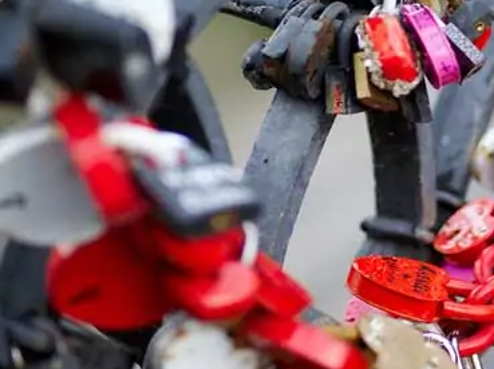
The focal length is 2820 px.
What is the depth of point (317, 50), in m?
1.628
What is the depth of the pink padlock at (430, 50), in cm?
162.1
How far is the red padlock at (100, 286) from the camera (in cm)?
147.3
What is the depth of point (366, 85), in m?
1.636
